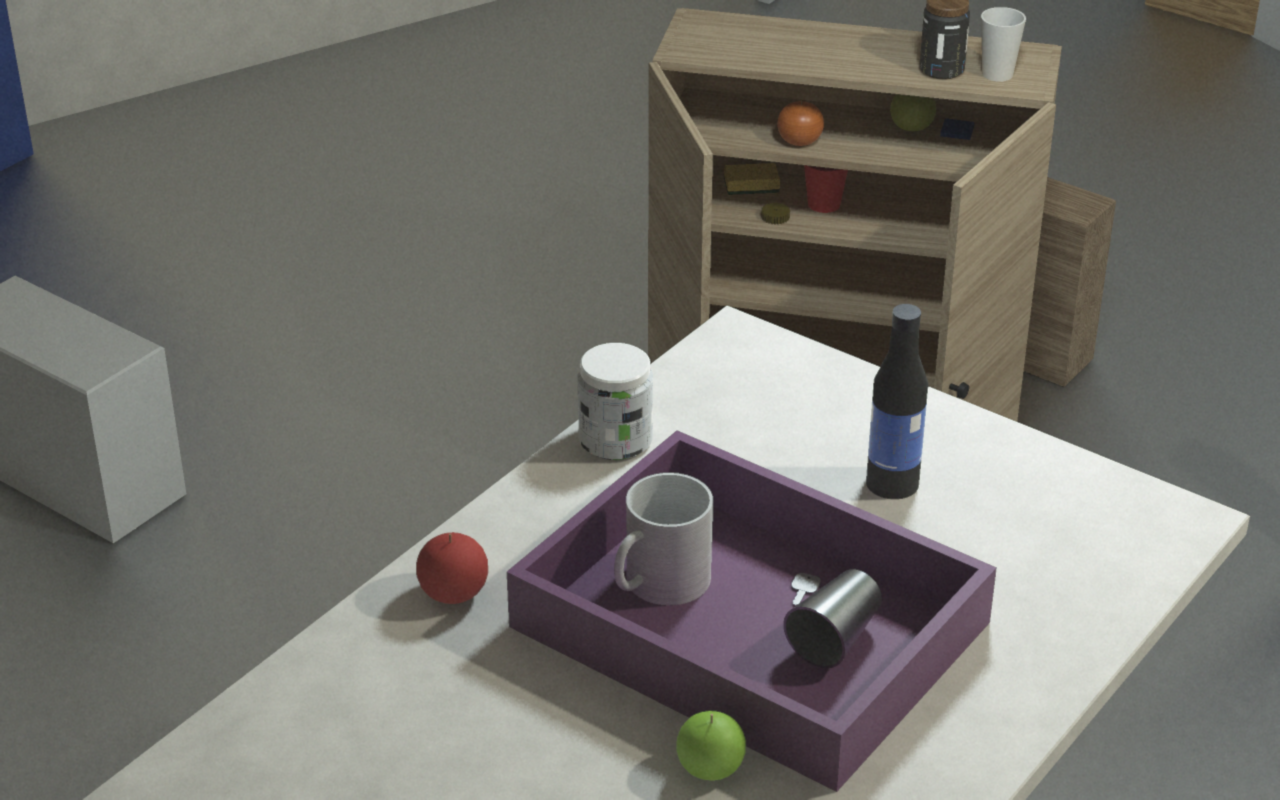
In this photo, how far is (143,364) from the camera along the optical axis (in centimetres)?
371.6

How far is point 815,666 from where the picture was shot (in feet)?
7.38

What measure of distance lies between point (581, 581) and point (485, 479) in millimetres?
1624

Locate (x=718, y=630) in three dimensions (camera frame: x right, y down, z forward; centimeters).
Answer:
(8.1, 23.8, 229.4)

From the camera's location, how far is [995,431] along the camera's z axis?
2579 mm

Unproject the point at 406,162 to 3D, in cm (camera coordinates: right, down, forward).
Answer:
(-51.4, -52.3, 489.2)

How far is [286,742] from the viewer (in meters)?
2.17

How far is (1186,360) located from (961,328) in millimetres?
943

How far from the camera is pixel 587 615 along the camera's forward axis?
2.21 m

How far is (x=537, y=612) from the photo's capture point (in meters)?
2.26

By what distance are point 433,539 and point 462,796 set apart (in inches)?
12.41

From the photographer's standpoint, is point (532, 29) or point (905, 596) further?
point (532, 29)

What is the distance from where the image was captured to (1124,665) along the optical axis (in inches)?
88.90

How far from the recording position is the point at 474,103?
5114mm

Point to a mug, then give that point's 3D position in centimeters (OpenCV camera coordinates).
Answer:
(667, 539), at (2.8, 14.3, 227.4)

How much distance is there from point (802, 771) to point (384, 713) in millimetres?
417

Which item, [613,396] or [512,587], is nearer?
[512,587]

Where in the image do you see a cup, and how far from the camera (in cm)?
(832, 618), 220.6 cm

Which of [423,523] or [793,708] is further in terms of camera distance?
[423,523]
